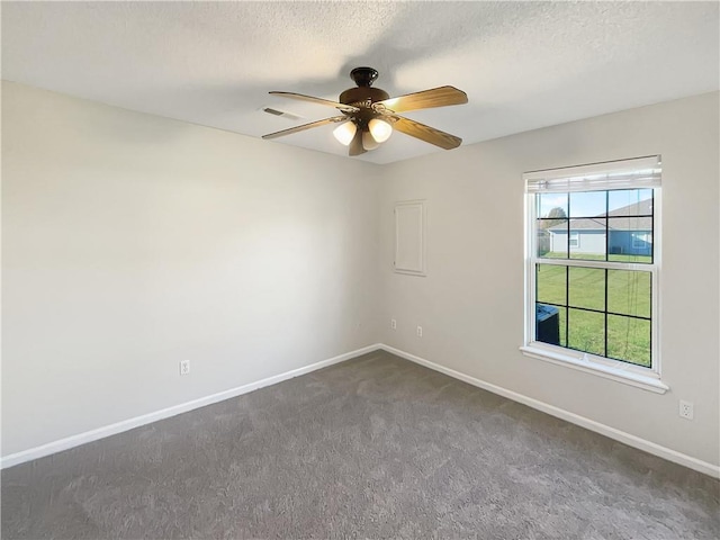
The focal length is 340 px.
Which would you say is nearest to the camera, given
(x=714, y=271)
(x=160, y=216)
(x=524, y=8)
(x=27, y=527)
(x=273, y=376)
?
(x=524, y=8)

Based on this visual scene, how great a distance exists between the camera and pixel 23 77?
206cm

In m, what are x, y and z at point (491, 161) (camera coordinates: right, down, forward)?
(1.24, -1.03, 3.26)

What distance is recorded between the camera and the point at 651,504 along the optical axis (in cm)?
194

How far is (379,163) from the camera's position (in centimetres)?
431

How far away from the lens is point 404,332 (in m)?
4.25

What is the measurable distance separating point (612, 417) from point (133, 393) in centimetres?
368

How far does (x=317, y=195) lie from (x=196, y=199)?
128 centimetres

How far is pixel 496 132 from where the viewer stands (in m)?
3.01

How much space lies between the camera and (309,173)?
12.1 feet

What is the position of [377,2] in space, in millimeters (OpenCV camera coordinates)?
(70, -1072, 1382)

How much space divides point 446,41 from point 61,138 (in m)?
2.52

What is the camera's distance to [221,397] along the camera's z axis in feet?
10.4

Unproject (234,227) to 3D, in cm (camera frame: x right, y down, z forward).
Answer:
(-116, -39, 317)

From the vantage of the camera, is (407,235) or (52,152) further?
(407,235)

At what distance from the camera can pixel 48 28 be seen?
1.56 metres

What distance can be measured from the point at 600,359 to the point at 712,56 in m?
2.07

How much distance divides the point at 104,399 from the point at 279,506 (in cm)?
163

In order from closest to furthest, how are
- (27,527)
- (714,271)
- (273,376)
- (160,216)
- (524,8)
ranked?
(524,8), (27,527), (714,271), (160,216), (273,376)

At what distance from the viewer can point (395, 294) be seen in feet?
14.2

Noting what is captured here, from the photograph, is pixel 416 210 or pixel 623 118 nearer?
pixel 623 118

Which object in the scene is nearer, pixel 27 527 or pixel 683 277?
pixel 27 527

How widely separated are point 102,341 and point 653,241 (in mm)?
4060
